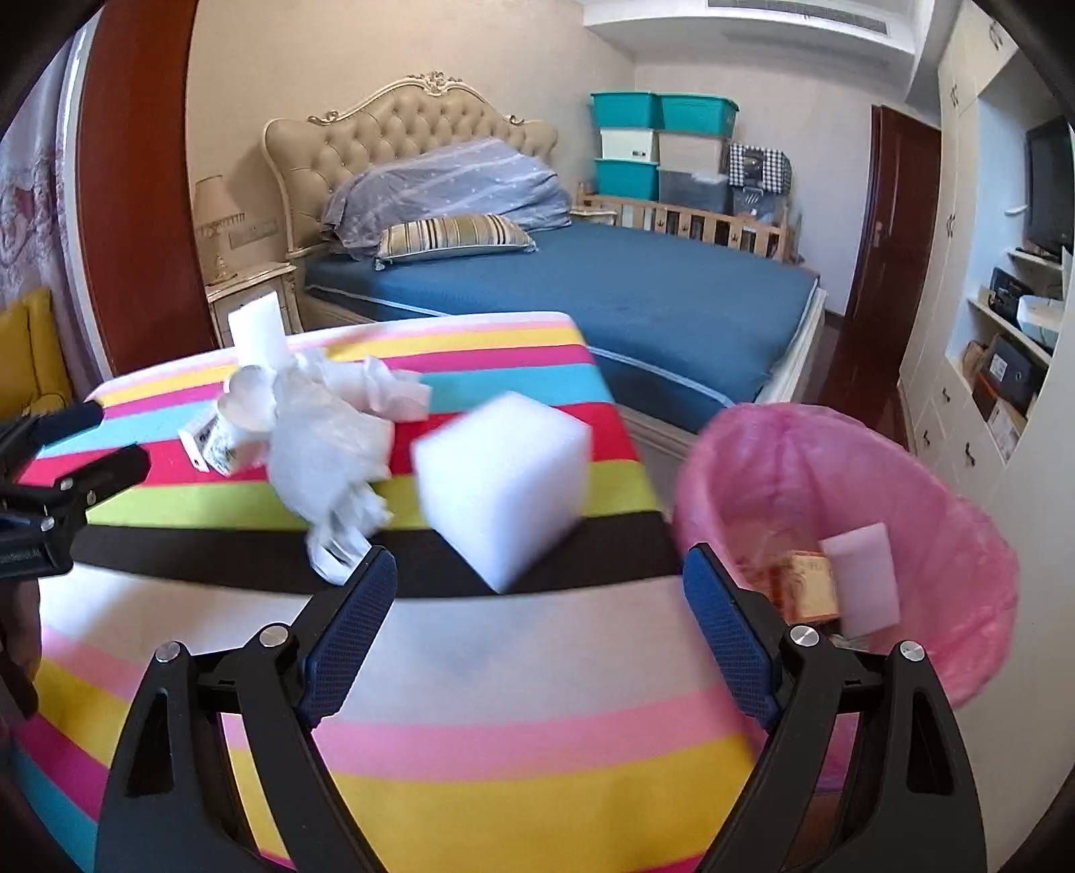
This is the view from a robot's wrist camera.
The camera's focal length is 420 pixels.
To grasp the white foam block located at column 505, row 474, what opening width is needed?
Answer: 8.0 cm
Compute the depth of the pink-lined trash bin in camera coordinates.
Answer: 28.9 cm
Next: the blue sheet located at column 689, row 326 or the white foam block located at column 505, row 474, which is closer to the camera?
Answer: the white foam block
